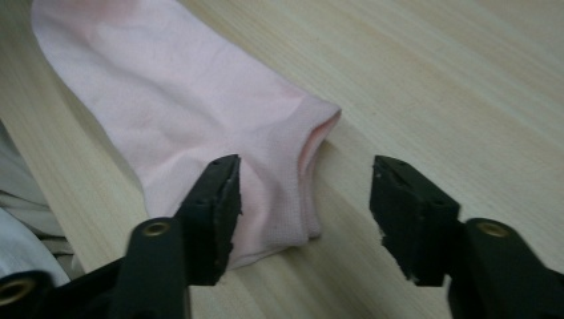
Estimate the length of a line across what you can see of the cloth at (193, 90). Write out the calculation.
Real size ≈ 8.2 cm
Opposite edges: (138, 176), (226, 41)
Apparent size = sqrt((226 - 138)^2 + (176 - 41)^2) = 161 px
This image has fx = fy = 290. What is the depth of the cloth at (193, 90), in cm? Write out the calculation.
Depth = focal length * real size / apparent size = 290 * 8.2 / 161 = 14.8 cm
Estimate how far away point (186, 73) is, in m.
0.151
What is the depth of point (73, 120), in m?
0.163
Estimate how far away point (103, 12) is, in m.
0.167
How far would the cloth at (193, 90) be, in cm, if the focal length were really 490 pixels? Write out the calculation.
Depth = focal length * real size / apparent size = 490 * 8.2 / 161 = 25.0 cm
